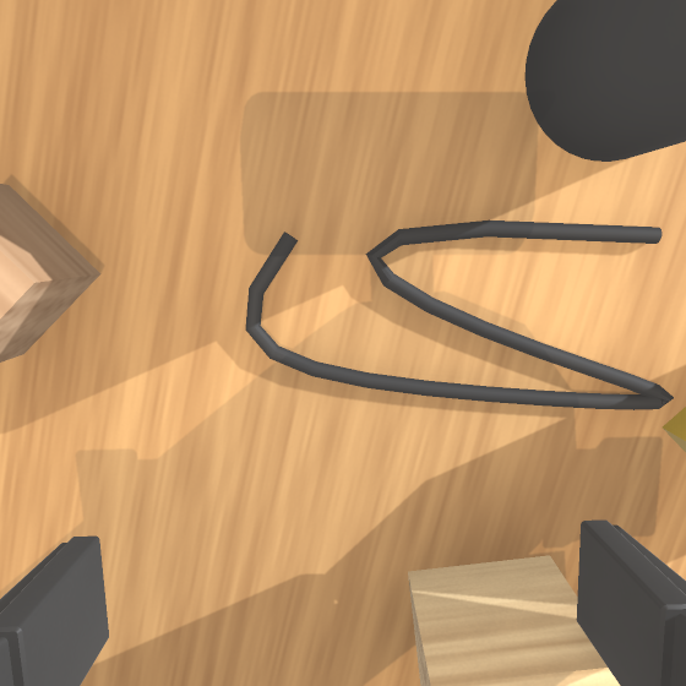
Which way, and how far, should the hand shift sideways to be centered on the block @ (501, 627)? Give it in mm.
Right 36 mm.

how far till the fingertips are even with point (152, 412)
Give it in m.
0.027 m.

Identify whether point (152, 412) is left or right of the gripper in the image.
Left.

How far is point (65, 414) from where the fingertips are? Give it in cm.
8.1 cm.

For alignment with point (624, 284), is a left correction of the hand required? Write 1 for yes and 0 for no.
0

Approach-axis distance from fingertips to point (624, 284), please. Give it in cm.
2.5 cm.

